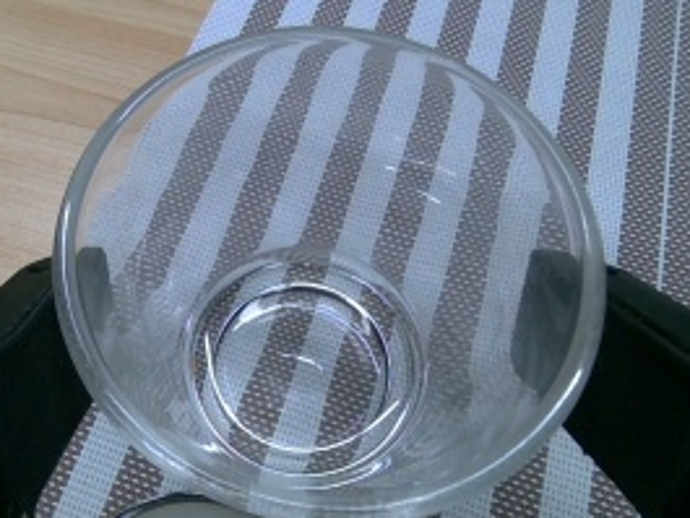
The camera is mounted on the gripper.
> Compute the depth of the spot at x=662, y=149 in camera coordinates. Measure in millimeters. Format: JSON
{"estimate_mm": 197}
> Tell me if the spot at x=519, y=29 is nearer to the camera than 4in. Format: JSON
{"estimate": false}
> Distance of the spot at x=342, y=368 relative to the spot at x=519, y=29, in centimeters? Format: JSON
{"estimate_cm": 14.8}
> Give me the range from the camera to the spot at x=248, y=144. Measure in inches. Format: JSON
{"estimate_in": 3.8}
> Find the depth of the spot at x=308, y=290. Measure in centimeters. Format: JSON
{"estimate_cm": 13.0}
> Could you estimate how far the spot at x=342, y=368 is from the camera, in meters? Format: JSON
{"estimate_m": 0.134}
